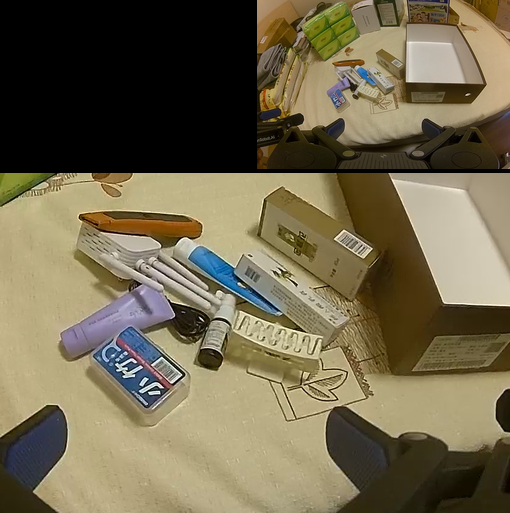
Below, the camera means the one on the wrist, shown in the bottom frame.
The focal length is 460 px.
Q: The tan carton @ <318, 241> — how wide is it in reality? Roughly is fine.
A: 7 cm
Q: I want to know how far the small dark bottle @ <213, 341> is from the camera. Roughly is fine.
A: 43 cm
